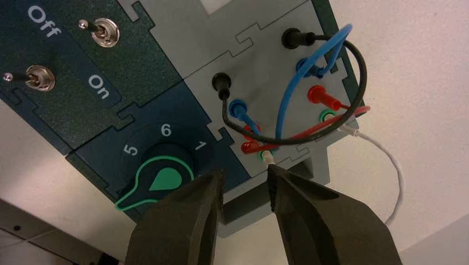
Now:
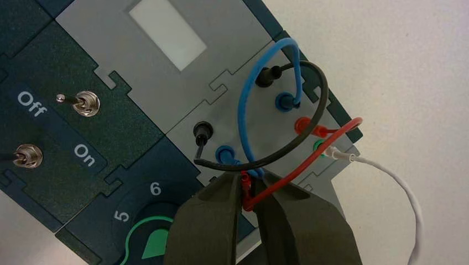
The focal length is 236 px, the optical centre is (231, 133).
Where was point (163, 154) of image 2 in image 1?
[178, 98]
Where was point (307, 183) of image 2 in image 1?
[305, 146]
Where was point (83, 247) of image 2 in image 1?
[92, 172]
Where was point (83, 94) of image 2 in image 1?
[103, 21]
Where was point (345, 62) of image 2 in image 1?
[366, 32]
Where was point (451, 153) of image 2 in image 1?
[429, 137]
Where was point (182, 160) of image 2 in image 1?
[196, 107]
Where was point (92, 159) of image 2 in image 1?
[106, 92]
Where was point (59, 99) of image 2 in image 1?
[81, 25]
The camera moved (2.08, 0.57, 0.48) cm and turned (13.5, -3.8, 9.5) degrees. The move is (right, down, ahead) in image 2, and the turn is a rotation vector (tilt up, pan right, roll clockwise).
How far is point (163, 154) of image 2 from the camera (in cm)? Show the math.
Same point in image 1: (178, 98)
Lens distortion: small
Corrected for the turn = (178, 98) rotated by (-13.5, 3.8, -9.5) degrees = (194, 162)
Parallax in x = 194 - 163 = 31 px
Pixels from centre = 194 - 231 = -37 px
Depth = (focal length · move right - pixels from centre · move ahead) / parallax = (236 · 2.08 - (-37) · 0.48) / 31 = (490.88 - (-17.76)) / 31 = 508.64 / 31 = 16.4 cm
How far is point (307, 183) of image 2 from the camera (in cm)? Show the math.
Same point in image 1: (305, 146)
Lens distortion: small
Corrected for the turn = (305, 146) rotated by (-13.5, 3.8, -9.5) degrees = (332, 190)
Parallax in x = 332 - 307 = 25 px
Pixels from centre = 332 - 231 = 101 px
Depth = (focal length · move right - pixels from centre · move ahead) / parallax = (236 · 2.08 - 101 · 0.48) / 25 = (490.88 - 48.48) / 25 = 442.4 / 25 = 17.7 cm
